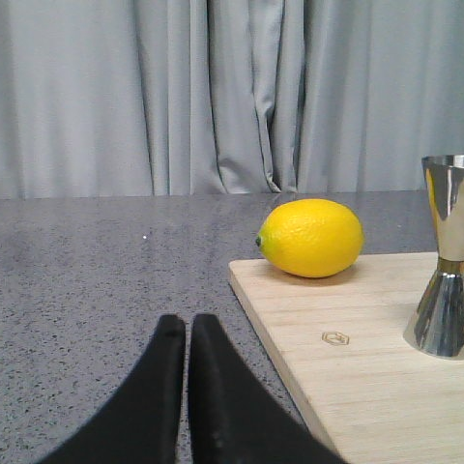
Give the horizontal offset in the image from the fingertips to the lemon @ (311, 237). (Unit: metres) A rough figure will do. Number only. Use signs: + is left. -0.10
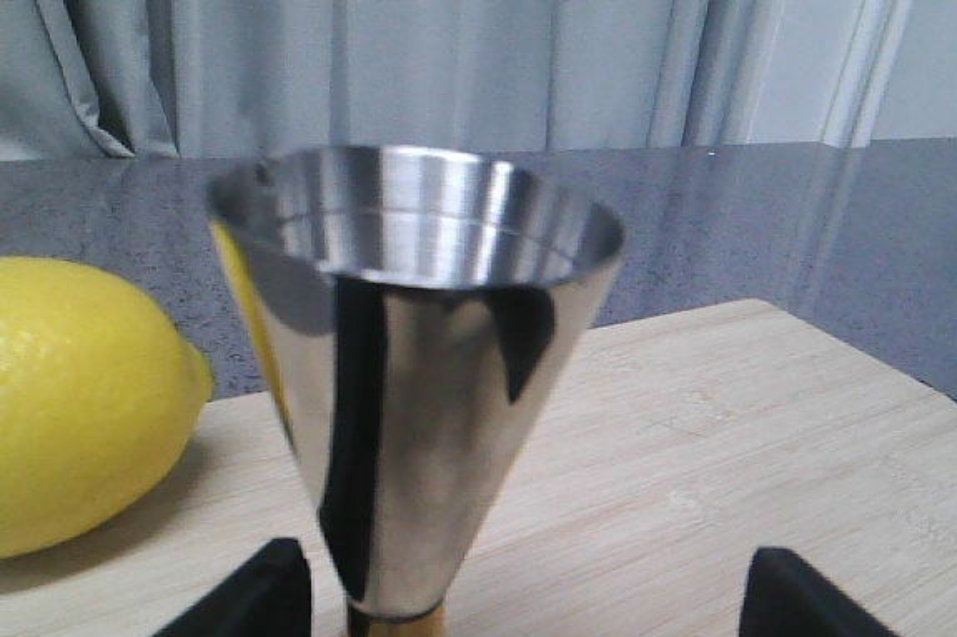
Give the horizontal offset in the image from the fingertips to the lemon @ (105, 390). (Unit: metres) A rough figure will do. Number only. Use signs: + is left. 0.09
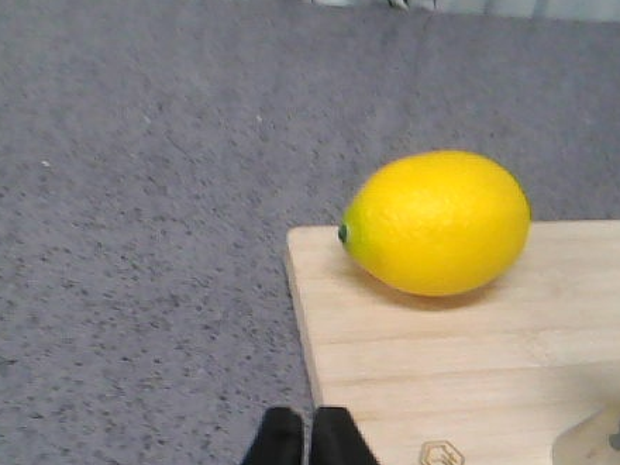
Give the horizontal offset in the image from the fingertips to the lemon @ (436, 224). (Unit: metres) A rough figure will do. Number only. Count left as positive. -0.06
